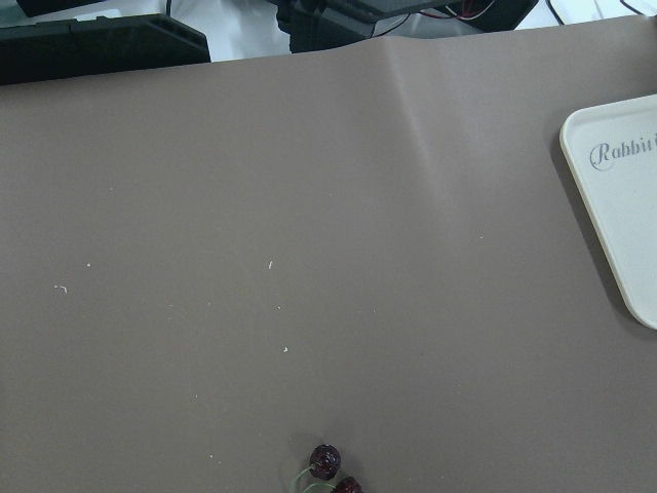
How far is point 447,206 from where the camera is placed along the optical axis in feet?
1.426

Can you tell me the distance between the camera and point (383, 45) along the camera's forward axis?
18.48 inches

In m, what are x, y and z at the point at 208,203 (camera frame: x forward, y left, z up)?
(0.412, 0.104, 0.039)

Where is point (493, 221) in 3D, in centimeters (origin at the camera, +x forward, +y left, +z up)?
(43.6, -15.0, 2.5)

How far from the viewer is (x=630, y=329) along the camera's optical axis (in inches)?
16.70

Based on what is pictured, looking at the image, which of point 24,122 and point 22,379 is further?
point 24,122

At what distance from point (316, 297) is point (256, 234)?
0.246 ft

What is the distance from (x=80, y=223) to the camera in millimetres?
396

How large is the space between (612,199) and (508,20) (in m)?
0.254

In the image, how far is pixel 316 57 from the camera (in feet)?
1.510

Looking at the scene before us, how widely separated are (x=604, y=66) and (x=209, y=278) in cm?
45.1

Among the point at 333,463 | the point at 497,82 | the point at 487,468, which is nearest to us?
the point at 333,463

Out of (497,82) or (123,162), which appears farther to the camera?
(497,82)

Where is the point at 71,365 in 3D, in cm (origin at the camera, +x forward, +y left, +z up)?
(36.8, 19.9, -9.0)

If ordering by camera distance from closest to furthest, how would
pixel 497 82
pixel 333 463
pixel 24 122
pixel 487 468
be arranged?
pixel 333 463 → pixel 487 468 → pixel 24 122 → pixel 497 82

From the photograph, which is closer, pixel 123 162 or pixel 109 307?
pixel 109 307

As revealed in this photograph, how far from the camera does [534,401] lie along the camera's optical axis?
1.308 ft

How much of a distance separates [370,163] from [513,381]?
0.741 feet

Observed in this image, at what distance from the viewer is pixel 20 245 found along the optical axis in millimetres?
387

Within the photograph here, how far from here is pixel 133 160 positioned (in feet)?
1.361

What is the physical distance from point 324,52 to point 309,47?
0.042 metres

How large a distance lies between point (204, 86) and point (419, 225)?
0.234 m

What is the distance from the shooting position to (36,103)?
1.373ft
